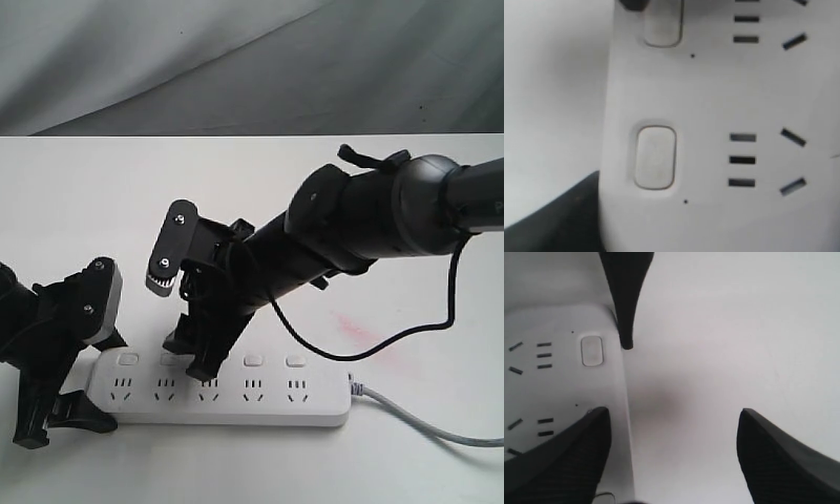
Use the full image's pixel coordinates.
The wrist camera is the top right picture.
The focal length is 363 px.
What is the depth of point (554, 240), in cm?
7.7
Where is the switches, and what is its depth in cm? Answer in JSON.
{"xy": [662, 19], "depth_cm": 10.6}
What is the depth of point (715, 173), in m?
0.097
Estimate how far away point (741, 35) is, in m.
0.104
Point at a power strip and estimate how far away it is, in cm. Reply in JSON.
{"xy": [724, 102], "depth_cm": 10.0}
